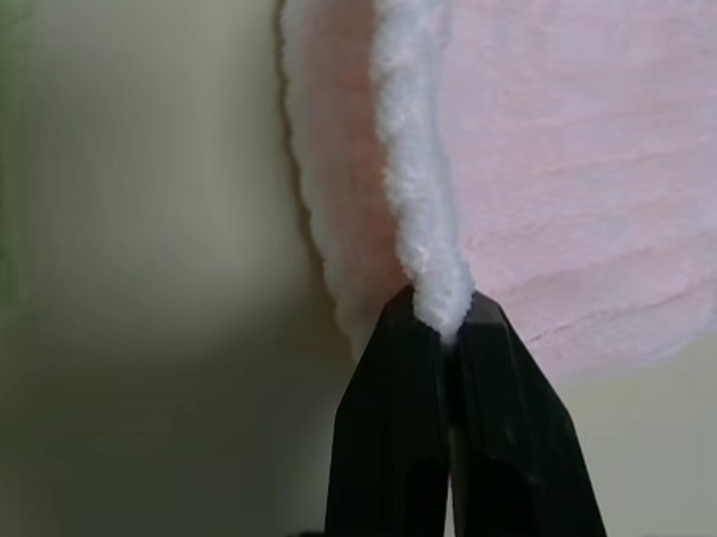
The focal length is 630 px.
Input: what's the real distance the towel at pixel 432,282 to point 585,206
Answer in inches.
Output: I get 2.6 in.
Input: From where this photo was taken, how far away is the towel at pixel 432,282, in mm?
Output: Around 101 mm.
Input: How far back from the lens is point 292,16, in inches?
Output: The depth is 5.3 in.
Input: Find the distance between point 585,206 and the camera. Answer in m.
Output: Close to 0.148 m.
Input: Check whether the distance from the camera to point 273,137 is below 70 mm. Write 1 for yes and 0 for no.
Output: 0
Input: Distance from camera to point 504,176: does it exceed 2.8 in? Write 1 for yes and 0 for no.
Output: 1
